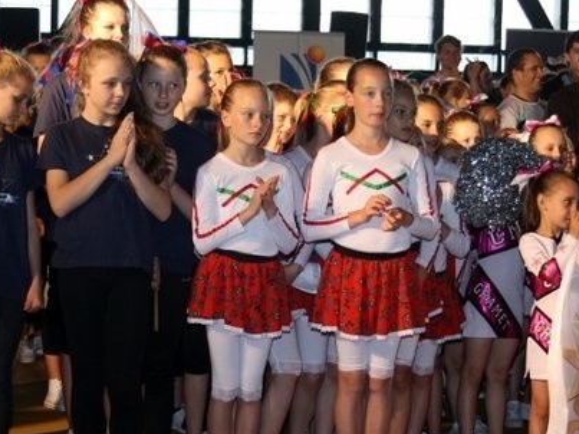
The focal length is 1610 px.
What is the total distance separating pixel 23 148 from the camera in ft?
20.8

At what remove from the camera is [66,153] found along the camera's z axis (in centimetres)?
610

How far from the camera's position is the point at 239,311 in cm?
621

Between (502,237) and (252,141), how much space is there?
1.67m

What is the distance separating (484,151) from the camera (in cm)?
718

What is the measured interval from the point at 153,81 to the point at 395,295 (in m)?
1.27

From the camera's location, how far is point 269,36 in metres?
13.7

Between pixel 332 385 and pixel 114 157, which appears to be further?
pixel 332 385

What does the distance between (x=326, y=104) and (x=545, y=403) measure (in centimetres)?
161

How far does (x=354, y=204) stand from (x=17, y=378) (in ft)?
13.8

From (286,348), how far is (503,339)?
49.1 inches

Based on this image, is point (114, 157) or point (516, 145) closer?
point (114, 157)

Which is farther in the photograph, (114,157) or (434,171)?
(434,171)

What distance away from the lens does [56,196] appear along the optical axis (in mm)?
6045

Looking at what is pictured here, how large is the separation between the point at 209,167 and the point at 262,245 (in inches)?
14.5

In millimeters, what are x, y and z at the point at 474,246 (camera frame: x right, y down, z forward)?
(875, 139, 7610)

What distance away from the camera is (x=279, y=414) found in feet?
21.8

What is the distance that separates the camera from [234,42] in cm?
2397

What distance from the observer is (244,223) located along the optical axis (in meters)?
6.21

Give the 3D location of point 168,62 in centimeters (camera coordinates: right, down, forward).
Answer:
(-48, -61, 633)

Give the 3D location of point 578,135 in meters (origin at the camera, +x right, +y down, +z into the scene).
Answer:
(1.94, -0.55, 10.85)
